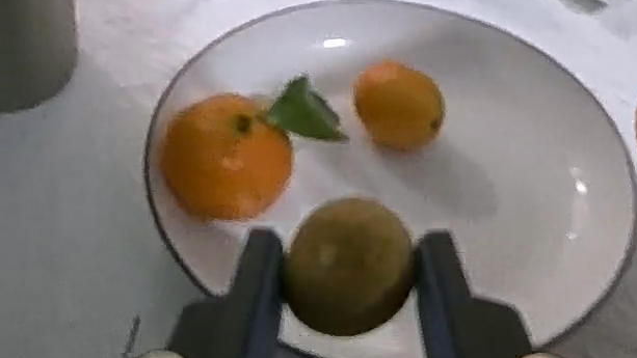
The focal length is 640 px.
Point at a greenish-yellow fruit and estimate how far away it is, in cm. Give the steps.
Location: (350, 267)
Edge pixels: (345, 338), (351, 197)
Apparent size = sqrt((351 - 345)**2 + (338 - 197)**2) = 141 px
True size ~ 2.6 cm
Distance from the camera = focal length * true size / apparent size = 640 * 2.6 / 141 = 11.8 cm
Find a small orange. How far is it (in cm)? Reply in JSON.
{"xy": [399, 104], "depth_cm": 23.5}
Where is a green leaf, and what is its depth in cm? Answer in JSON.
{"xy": [309, 111], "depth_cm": 21.7}
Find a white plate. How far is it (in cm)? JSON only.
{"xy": [516, 88], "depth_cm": 26.9}
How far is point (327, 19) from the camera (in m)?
0.280
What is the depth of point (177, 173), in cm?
20.1
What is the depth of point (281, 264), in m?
0.116
